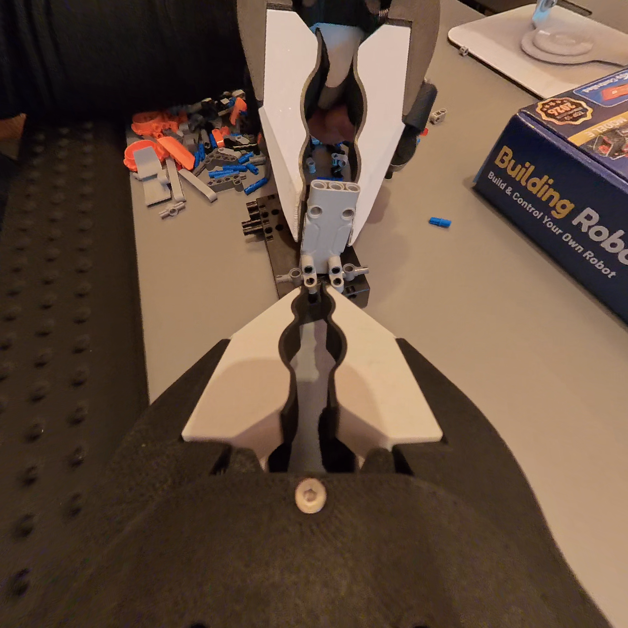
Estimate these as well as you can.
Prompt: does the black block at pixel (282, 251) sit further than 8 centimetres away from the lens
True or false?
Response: true

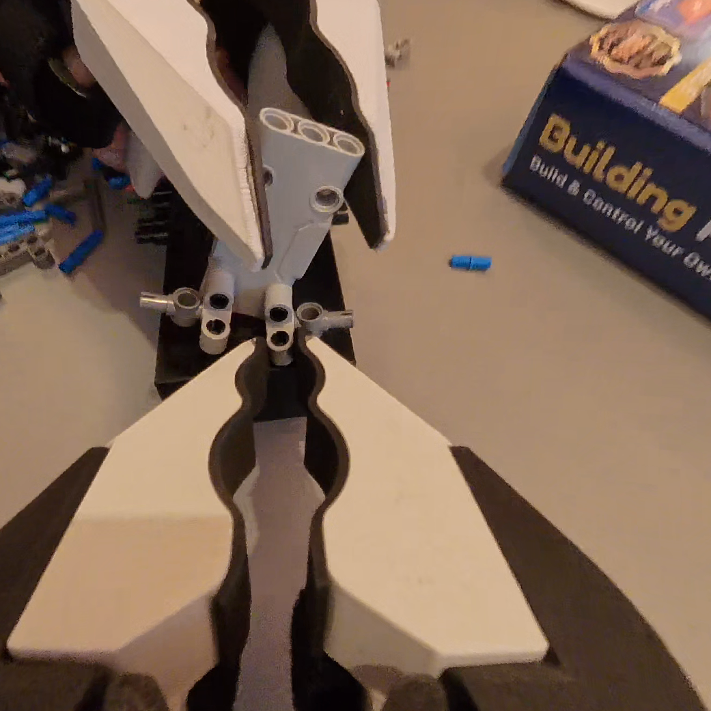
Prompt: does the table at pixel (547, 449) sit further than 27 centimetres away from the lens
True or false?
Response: false

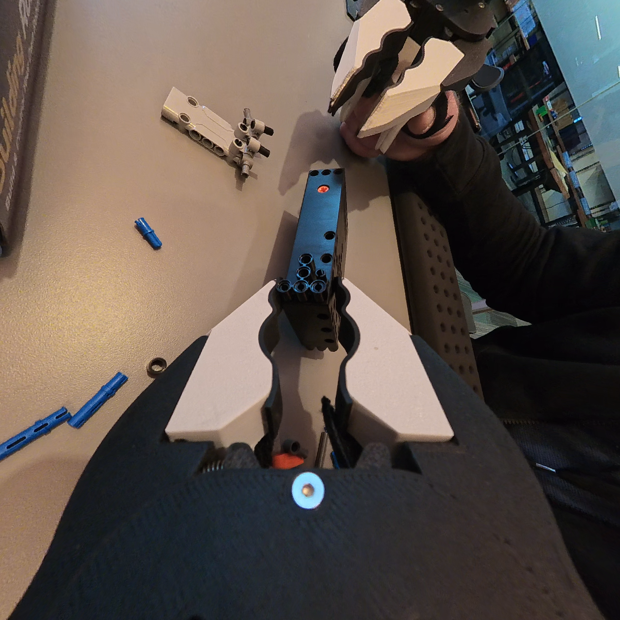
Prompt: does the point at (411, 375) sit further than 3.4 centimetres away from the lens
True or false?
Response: true

